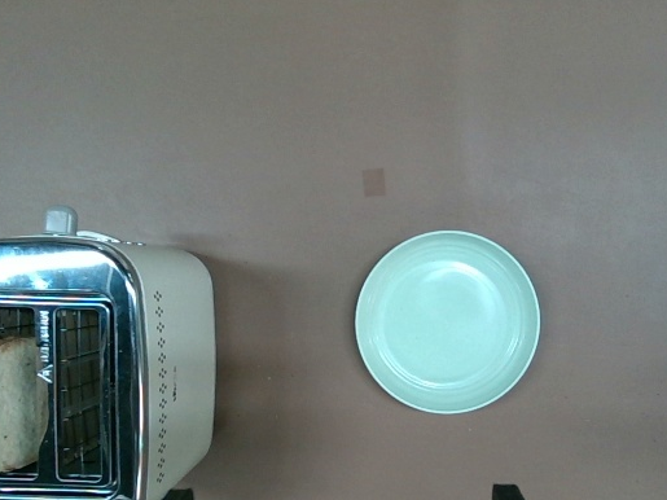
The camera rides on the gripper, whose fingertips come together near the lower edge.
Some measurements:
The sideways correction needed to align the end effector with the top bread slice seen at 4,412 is 11 inches to the left.
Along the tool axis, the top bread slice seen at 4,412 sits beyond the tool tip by 9 inches.
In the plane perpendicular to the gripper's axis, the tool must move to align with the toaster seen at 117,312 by 8 inches to the left and 2 inches up.
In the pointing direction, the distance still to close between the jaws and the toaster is 9 inches.
